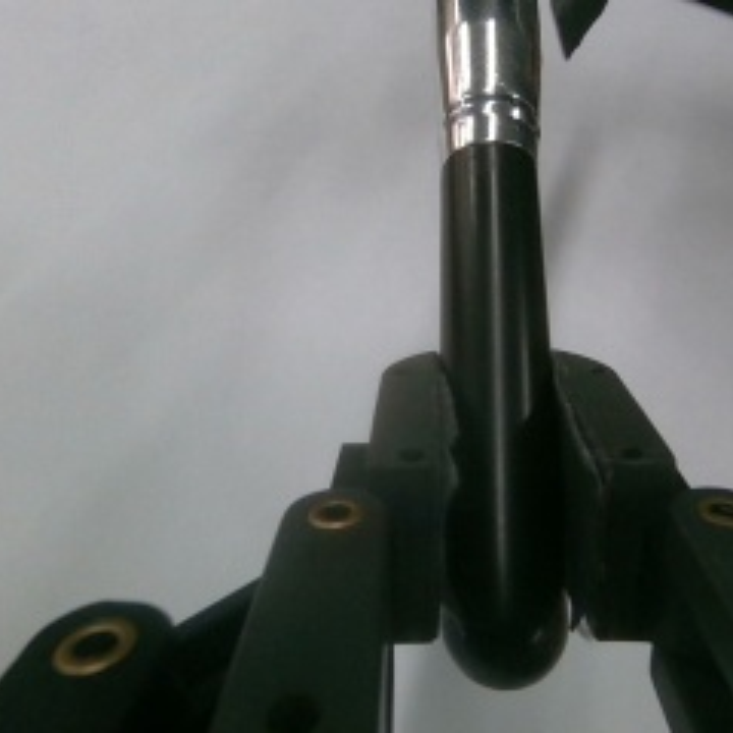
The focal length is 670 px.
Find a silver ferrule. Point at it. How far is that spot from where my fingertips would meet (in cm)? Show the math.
Where the fingertips would meet: pixel (487, 410), depth ≈ 11.4 cm
Silver ferrule: pixel (490, 59), depth ≈ 11.7 cm
Forward = object depth - fingertip depth = 11.7 - 11.4 = 0.3 cm
Right of the fingertips ≈ 0.1 cm
Down from the fingertips ≈ -6.2 cm
Straight-line distance = √(forward² + right² + down²) = √(0.3² + 0.1² + (-6.2)²) = 6.2 cm
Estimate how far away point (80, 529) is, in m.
0.17
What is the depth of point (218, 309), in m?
0.22
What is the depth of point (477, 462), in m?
0.09
